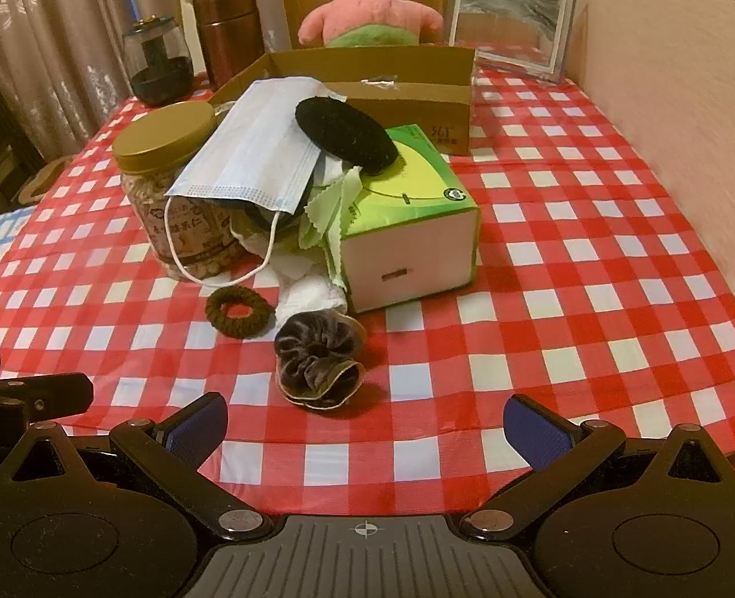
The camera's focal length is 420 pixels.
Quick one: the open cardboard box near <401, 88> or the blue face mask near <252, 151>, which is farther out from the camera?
It's the open cardboard box.
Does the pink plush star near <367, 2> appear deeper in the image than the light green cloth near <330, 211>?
yep
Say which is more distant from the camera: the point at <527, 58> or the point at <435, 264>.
The point at <527, 58> is further away.
